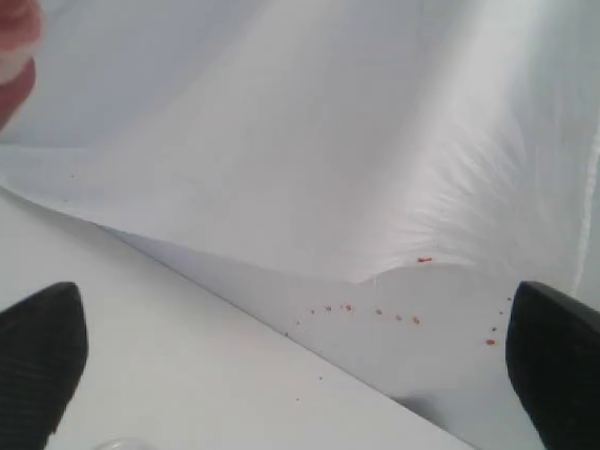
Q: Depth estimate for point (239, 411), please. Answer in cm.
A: 59.1 cm
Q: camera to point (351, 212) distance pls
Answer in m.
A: 0.529 m
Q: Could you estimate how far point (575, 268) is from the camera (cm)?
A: 48.8 cm
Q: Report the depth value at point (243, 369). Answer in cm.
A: 65.0 cm
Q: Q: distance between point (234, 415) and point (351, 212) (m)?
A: 0.260 m
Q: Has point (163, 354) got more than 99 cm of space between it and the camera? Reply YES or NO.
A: NO
